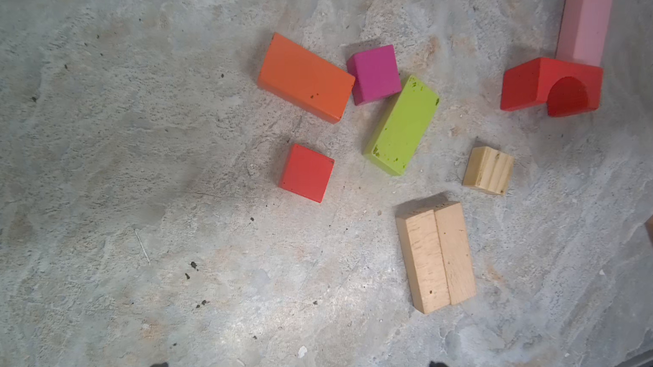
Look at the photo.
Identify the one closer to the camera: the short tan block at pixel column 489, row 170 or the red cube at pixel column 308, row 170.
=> The red cube.
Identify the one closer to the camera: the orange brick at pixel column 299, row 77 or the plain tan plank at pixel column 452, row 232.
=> The orange brick.
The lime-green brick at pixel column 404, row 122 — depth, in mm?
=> Somewhere near 203 mm.
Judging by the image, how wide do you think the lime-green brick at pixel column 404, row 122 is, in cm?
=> Around 3 cm across.
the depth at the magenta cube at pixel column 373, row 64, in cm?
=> Maybe 19 cm.
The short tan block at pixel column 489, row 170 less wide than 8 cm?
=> yep
